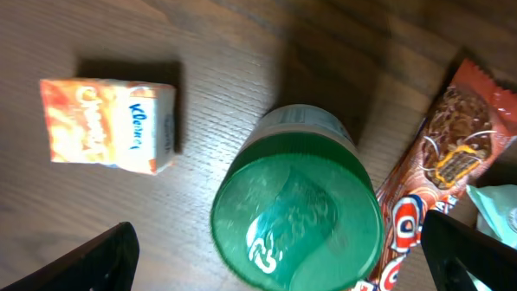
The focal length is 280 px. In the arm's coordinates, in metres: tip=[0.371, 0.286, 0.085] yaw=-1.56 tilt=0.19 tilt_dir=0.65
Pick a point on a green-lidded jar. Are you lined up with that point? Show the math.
Green-lidded jar: at (297, 212)
Spot straight below the gripper: (275, 227)
Gap right in the picture ≈ 0.008 m
Gap up in the picture ≈ 0.006 m
Picture right, in the arm's axes = (cos(yaw), sin(yaw)) = (cos(-1.56), sin(-1.56)) = (0.011, -1.000)
Picture up, in the arm's axes = (-sin(yaw), cos(yaw)) = (1.000, 0.011)
Move = gap right × picture right + gap up × picture up = 0.008 × (0.011, -1.000) + 0.006 × (1.000, 0.011) = (0.006, -0.008) m
New position = tip + move = (0.371, 0.286) + (0.006, -0.008) = (0.377, 0.278) m
Length of the move = √(0.006² + (-0.008)²) = 0.010 m
Lined up (within 0.02 m)? 0.010 < 0.02, so yes
